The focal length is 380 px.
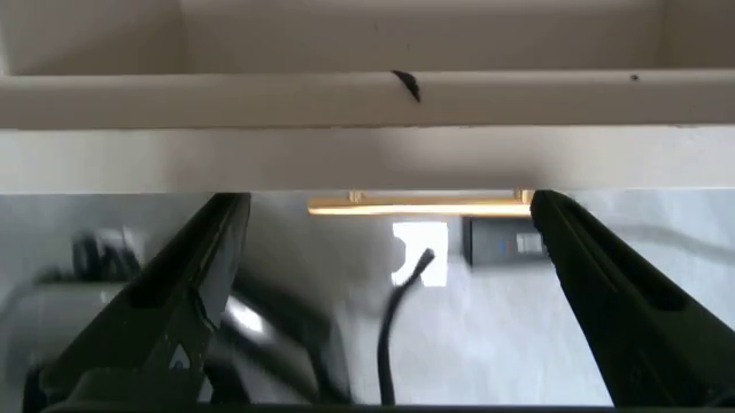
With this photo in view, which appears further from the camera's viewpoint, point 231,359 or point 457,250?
point 457,250

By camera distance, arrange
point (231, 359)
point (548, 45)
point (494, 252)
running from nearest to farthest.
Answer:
1. point (548, 45)
2. point (231, 359)
3. point (494, 252)

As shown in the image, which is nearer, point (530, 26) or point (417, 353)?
point (530, 26)

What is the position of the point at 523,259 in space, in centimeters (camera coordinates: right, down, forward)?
(28.5, 9.9, 66.5)

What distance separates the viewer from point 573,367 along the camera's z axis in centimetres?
75.7

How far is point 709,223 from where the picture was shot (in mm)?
681

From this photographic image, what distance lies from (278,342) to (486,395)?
0.538 m

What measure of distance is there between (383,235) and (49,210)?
0.568m

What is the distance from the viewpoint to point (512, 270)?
0.689 m

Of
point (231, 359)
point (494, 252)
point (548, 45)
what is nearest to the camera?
point (548, 45)

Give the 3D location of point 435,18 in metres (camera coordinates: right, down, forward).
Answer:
(0.049, -0.126, 0.253)

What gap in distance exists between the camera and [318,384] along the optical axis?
479 millimetres

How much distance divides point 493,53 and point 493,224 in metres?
0.444

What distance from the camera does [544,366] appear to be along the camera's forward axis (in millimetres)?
757

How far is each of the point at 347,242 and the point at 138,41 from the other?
1.635 feet

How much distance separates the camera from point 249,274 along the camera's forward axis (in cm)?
69.1

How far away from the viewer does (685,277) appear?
71.3cm

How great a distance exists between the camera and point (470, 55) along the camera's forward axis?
245 mm

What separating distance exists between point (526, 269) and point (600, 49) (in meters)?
0.507

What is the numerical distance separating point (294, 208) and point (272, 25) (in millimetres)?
416

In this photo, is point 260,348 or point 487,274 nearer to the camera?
point 260,348

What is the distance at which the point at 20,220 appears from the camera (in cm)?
63.4

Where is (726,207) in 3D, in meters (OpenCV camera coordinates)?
(0.663, 0.005, 0.674)
